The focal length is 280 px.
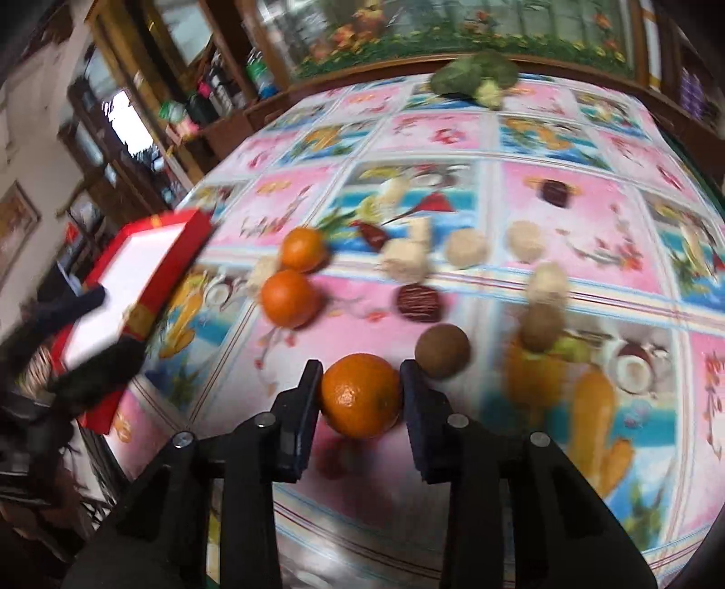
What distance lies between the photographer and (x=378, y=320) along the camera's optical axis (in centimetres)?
15.2

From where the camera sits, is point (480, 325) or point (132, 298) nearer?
point (480, 325)

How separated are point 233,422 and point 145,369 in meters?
0.127

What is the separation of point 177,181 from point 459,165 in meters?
2.346

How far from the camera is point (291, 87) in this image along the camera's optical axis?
1.124 meters

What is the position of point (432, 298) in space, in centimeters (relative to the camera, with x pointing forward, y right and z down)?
(13.6, 3.7, 0.0)

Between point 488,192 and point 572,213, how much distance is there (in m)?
0.069

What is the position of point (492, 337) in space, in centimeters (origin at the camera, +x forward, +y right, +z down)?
(12.6, 6.6, 1.9)

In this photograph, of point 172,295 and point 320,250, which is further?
point 172,295

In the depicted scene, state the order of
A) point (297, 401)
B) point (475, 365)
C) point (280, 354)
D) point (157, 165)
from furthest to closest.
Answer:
point (157, 165) → point (280, 354) → point (475, 365) → point (297, 401)

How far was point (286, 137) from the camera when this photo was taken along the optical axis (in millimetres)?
411

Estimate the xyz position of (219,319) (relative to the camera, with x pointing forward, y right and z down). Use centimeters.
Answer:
(19.2, -10.5, 1.6)

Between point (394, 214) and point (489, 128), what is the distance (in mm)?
188

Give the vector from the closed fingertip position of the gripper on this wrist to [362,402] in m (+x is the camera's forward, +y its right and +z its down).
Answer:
(-0.031, 0.000, 0.002)

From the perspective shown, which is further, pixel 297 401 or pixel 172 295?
pixel 172 295

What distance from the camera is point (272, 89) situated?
1120 mm

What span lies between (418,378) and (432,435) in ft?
0.100

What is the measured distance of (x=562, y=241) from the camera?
14.4cm

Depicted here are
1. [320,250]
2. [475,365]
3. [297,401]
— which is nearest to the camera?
[297,401]

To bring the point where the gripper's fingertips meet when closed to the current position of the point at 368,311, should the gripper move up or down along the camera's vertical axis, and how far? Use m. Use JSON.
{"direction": "up", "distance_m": 0.029}

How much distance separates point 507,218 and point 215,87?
6.472ft

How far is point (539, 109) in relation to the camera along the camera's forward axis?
267mm

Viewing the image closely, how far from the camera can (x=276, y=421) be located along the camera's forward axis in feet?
0.250

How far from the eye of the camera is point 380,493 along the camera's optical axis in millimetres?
98

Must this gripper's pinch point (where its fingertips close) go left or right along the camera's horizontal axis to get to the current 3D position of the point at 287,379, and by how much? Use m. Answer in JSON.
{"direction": "left", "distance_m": 0.041}

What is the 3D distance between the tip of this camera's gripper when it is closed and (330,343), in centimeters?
3.1

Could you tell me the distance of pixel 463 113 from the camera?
0.967 ft
